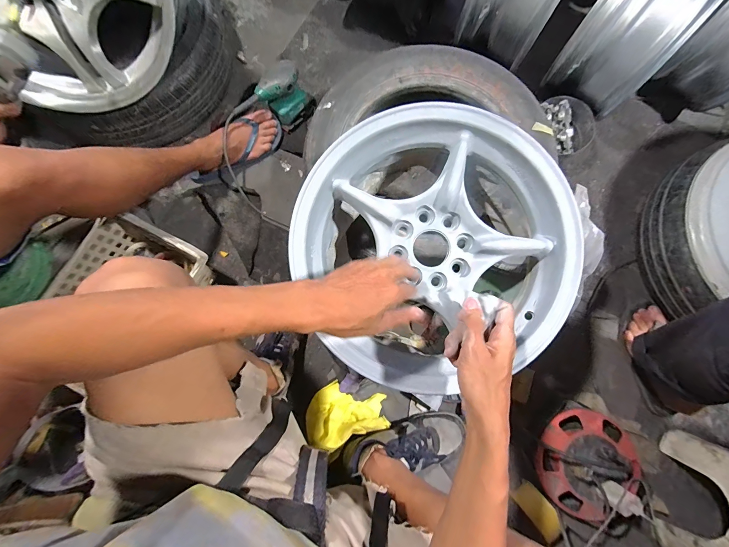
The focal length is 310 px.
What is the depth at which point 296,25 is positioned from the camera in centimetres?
92.0

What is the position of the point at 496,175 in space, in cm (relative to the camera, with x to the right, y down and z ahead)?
(21.3, -15.9, 51.0)

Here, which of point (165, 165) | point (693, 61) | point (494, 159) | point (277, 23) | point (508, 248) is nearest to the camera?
point (508, 248)

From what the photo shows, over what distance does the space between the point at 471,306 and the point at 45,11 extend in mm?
941

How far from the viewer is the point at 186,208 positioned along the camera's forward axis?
0.81 metres

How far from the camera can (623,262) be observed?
2.552ft

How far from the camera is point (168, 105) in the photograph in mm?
738

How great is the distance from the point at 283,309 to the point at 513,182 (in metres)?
0.41

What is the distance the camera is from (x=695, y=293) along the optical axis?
65.1cm

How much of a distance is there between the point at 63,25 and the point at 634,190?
1.35m

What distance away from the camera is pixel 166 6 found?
589 millimetres

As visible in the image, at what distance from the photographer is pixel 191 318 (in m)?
0.27

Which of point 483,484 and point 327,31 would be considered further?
point 327,31

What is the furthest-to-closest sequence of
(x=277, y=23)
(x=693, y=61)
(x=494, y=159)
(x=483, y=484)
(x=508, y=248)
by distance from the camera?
(x=277, y=23) > (x=693, y=61) > (x=494, y=159) > (x=508, y=248) > (x=483, y=484)

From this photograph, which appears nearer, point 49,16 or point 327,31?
point 49,16

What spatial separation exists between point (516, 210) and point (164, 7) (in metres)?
0.74

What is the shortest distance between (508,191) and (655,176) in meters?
0.62

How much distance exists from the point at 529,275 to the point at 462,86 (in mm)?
475

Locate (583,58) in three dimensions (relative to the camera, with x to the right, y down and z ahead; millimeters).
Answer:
(482, -474, 692)

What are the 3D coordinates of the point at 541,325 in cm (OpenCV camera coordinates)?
(25.3, 7.4, 45.0)

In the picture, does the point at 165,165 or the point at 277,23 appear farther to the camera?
the point at 277,23

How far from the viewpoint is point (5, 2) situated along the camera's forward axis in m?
0.57

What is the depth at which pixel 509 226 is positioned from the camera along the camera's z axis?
0.54m
